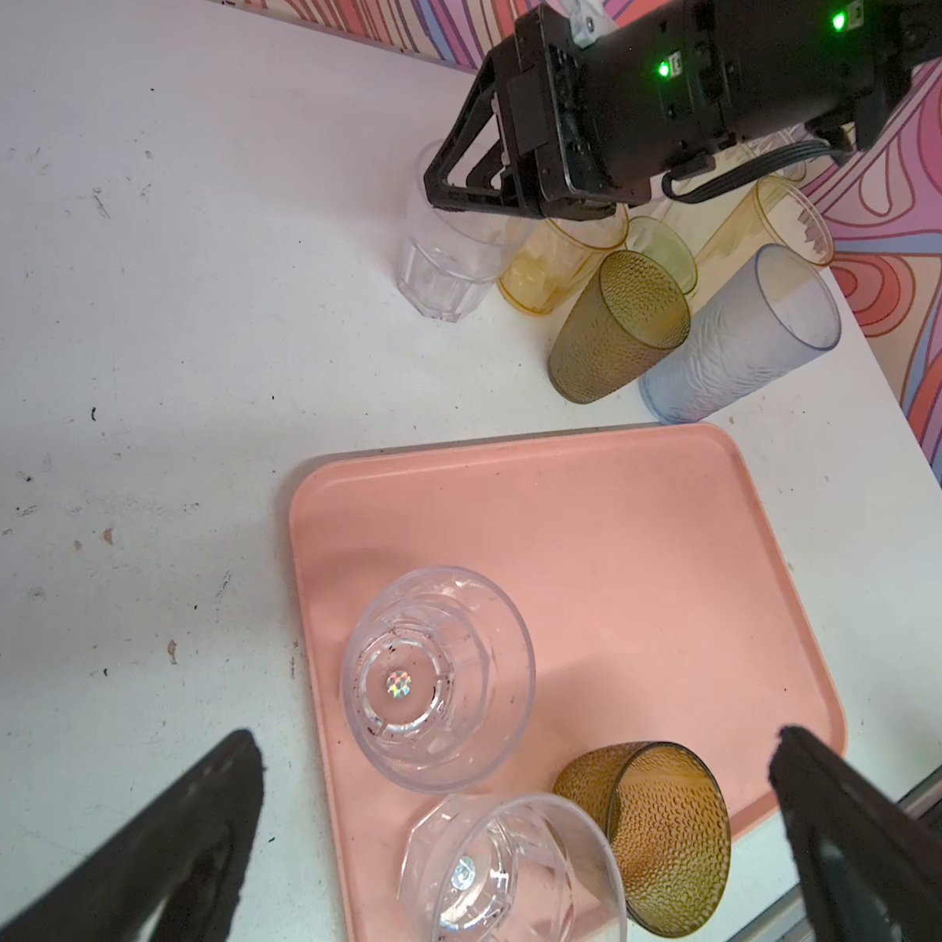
By how much should the gripper move forward to bring its tips level with the dimpled olive-brown tumbler at pixel [625, 328]? Reply in plain English. Something like 28 cm.
How far does the TCP still need to travel forward to reach the level of the tray at pixel [619, 531]? Reply in plain English. 27 cm from the fingertips.
Does the ray from the fingers go within 4.5 cm of the dimpled olive-brown tumbler at pixel [625, 328]? no
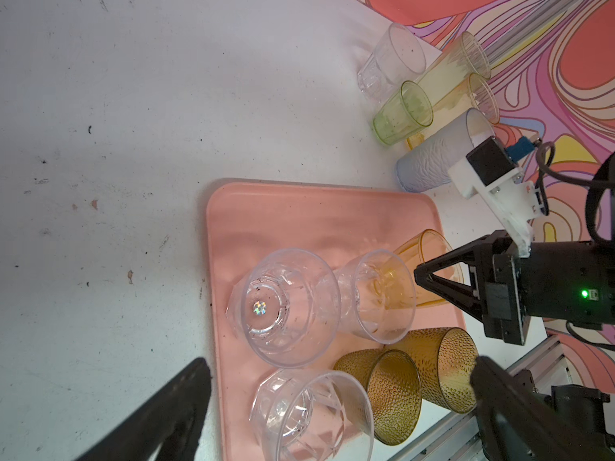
By how much should the gripper move forward to bring its tips level with the tray at pixel [337, 222]? Reply in plain English. Something like 26 cm.
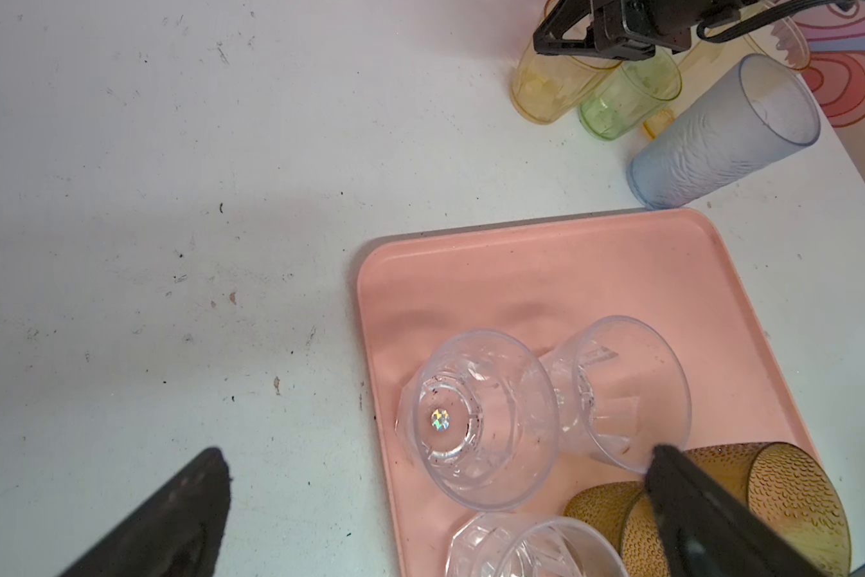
By how much should the gripper move forward to bring its tips level with the tray at pixel [526, 280]? Reply in plain English. Something like 25 cm.
